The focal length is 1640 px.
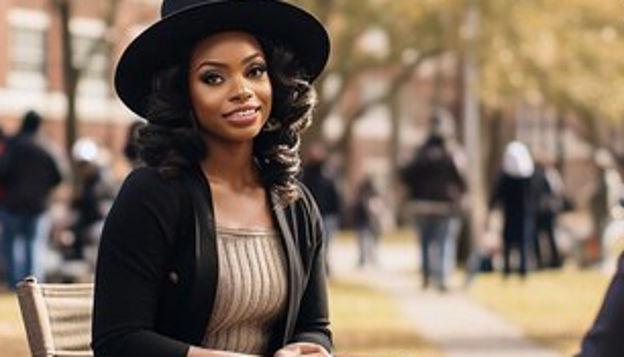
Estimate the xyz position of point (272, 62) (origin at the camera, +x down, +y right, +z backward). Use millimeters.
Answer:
(-312, -107, -4423)

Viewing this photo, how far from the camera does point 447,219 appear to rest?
2052cm

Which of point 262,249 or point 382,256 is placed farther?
point 382,256

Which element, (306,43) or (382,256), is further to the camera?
(382,256)

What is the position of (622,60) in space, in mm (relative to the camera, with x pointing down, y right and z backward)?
(-2518, 6625, -35176)

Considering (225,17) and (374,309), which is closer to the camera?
(225,17)

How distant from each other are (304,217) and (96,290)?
69cm

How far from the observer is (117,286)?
404 centimetres

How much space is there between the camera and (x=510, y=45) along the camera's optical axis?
31.6 meters

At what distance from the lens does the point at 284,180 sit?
447 cm

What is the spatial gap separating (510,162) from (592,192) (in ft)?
19.4

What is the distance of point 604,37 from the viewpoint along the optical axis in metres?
34.4

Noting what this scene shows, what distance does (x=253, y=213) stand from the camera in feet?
14.4

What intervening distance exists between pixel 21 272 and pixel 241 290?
13893 mm

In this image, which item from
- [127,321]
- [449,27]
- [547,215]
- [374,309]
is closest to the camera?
[127,321]

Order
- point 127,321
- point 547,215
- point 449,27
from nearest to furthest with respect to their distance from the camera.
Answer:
point 127,321
point 547,215
point 449,27

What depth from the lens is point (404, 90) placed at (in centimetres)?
6544

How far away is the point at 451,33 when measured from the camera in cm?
3307

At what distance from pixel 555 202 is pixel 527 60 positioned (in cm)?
639

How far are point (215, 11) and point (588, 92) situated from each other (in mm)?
33603

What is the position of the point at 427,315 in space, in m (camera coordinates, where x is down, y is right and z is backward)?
(1.42, 1.20, -17.09)

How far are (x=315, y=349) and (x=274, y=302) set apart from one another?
0.64ft

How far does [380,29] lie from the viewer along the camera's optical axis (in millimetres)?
33613
